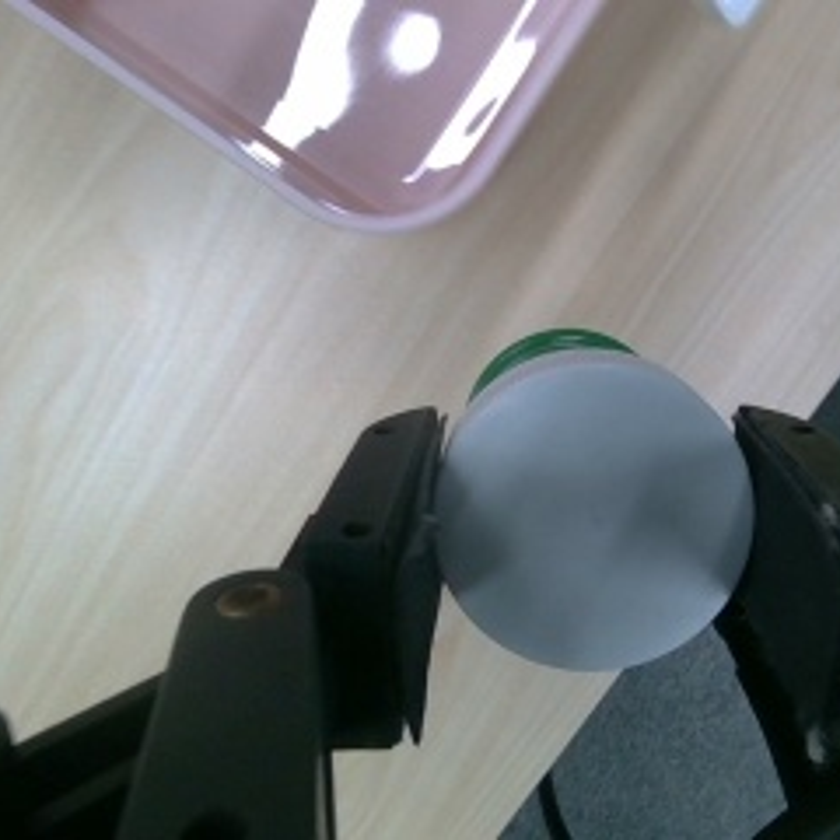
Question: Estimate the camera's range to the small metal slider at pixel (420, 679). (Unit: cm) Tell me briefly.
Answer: I can't spot any small metal slider.

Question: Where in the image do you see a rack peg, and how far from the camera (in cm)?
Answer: I don't see the rack peg anywhere in the frame.

